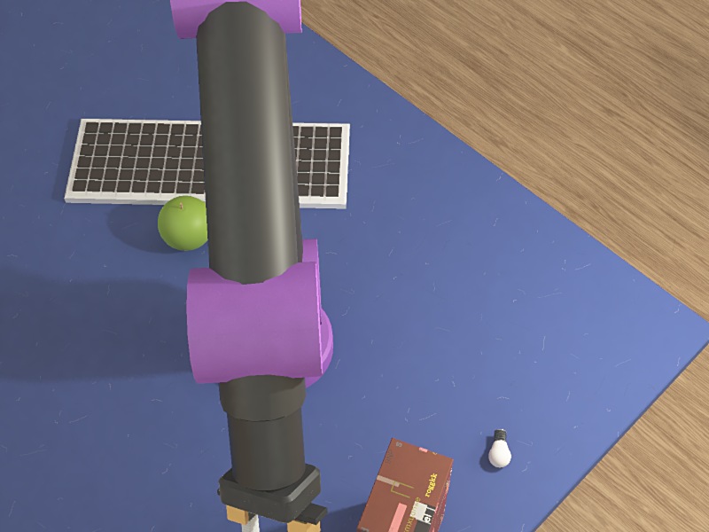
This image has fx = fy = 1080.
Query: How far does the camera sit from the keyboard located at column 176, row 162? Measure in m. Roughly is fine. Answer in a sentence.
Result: In this image, the depth of the keyboard located at column 176, row 162 is roughly 1.4 meters.
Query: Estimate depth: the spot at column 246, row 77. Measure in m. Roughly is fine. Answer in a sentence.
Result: The spot at column 246, row 77 has a depth from the camera of 0.8 meters.
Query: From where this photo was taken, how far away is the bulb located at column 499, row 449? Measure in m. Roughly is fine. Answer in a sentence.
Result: In camera coordinates, the bulb located at column 499, row 449 has a depth of 1.2 meters.
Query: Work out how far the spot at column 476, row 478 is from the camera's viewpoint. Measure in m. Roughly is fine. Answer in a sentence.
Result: Relative to the camera, the spot at column 476, row 478 sits at a depth of 1.2 meters.
